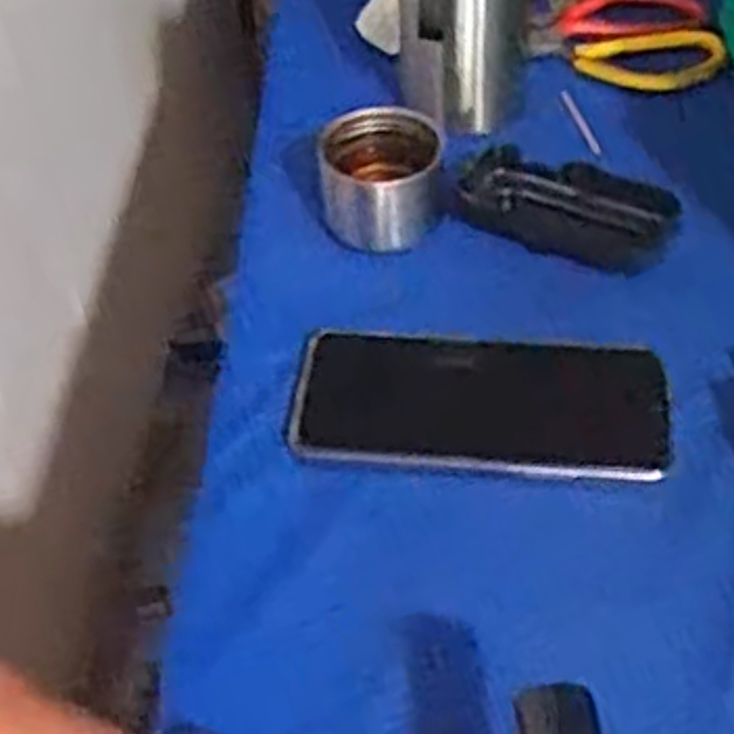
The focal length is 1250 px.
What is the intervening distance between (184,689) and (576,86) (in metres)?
0.434

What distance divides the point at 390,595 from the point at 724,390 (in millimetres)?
180

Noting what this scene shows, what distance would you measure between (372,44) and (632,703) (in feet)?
1.518

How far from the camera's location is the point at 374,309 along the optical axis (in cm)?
60.8

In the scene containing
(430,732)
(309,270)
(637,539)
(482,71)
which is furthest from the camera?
(482,71)

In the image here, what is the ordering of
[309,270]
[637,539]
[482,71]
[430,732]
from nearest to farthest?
1. [430,732]
2. [637,539]
3. [309,270]
4. [482,71]

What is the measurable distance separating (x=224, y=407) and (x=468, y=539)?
0.419 feet

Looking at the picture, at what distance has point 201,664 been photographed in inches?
19.16

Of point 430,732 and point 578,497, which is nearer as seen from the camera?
point 430,732

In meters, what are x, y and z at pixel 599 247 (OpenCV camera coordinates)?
(0.118, -0.061, 0.635)

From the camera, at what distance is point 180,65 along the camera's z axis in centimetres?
150.2

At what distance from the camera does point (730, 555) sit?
50.0 centimetres

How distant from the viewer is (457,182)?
646mm

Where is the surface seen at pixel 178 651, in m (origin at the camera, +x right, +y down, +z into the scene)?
(-0.073, 0.110, 0.491)

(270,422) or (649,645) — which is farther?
(270,422)

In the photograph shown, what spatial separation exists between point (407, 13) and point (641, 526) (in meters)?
0.303

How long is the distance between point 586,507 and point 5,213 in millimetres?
625

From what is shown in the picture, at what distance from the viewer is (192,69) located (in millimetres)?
1499

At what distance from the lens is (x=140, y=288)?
1602mm

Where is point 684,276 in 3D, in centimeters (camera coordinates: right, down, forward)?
(15.8, -4.5, 62.0)

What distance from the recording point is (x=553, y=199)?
25.48 inches

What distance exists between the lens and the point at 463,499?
1.731ft

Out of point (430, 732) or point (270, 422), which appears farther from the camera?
point (270, 422)
